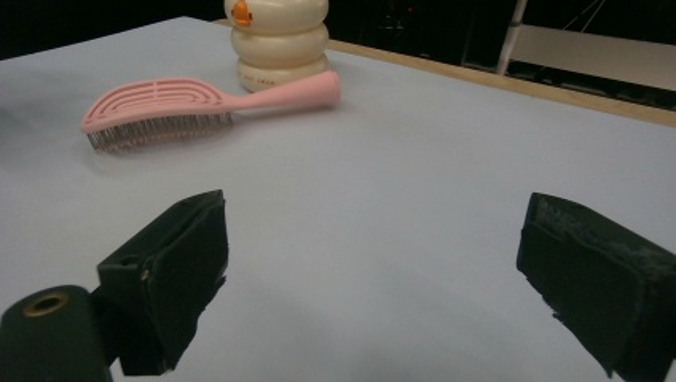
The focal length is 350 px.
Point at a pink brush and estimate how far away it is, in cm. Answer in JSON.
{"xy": [168, 107], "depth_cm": 28.4}
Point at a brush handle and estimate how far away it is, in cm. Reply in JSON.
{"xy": [316, 89], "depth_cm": 32.8}
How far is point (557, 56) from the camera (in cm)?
143.1
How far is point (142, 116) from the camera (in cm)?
27.9
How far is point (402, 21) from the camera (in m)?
1.81
